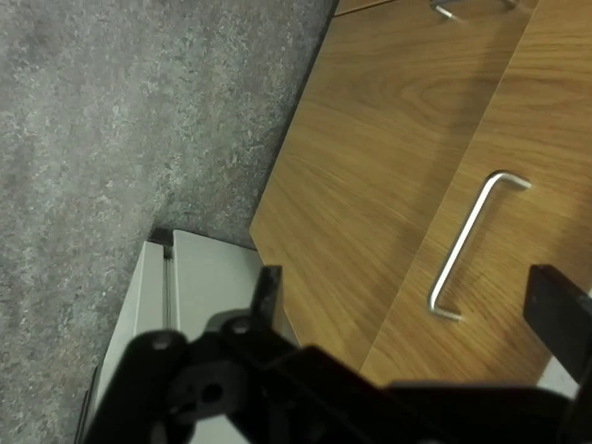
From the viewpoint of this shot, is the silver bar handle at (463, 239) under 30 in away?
yep
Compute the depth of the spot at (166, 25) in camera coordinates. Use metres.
0.880 m
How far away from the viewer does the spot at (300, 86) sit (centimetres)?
97.1 cm
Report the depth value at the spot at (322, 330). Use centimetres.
49.9 cm
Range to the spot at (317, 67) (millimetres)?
834 mm
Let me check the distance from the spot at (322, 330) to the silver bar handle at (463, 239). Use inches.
9.5 in
